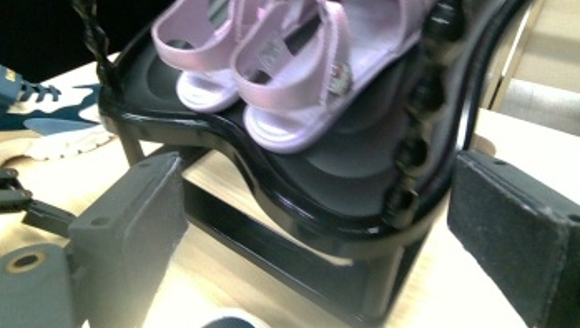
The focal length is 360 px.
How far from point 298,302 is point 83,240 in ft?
0.725

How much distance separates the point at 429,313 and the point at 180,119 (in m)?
0.219

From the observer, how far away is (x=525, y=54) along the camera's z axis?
1.209 m

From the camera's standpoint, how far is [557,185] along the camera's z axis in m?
0.347

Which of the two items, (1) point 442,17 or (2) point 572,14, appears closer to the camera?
(1) point 442,17

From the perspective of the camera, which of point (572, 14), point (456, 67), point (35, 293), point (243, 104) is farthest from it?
point (572, 14)

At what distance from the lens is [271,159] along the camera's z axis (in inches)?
8.43

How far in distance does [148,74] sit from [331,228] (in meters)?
0.208

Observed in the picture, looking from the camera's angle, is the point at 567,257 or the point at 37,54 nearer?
the point at 567,257

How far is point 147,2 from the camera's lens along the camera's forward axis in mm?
1442

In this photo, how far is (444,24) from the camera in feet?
0.396

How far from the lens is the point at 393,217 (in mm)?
178

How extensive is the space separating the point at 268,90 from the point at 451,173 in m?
0.104

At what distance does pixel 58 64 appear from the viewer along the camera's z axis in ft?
3.845

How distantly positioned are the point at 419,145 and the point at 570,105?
64.51 inches

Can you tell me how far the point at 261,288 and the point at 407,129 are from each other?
17.6cm

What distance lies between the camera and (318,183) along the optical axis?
0.671 ft

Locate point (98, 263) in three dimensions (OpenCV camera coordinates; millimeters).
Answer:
(-35, 18, 65)

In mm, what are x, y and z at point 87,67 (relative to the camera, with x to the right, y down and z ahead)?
(-319, -152, 554)

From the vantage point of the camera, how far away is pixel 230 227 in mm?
302

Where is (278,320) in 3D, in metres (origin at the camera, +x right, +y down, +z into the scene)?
(-0.008, 0.108, 0.254)

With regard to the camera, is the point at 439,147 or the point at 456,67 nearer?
the point at 439,147

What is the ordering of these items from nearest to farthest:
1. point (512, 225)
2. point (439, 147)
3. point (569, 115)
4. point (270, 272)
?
point (512, 225) → point (439, 147) → point (270, 272) → point (569, 115)
